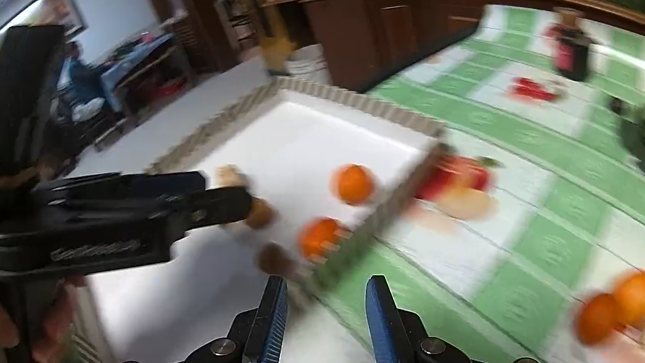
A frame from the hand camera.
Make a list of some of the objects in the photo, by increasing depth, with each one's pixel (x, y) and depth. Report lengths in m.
1. orange fruit: [318, 236], 0.198 m
2. orange fruit: [353, 184], 0.235 m
3. white bucket: [308, 63], 1.750 m

